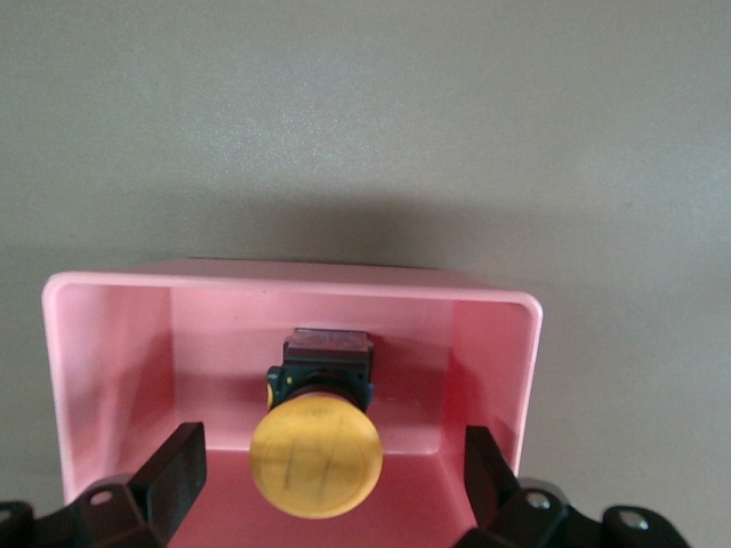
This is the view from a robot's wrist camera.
From the end effector fingertips to the pink bin at (286, 279) it is 68 mm.
The yellow button at (316, 459) is located 40 mm from the end effector's fingertips.
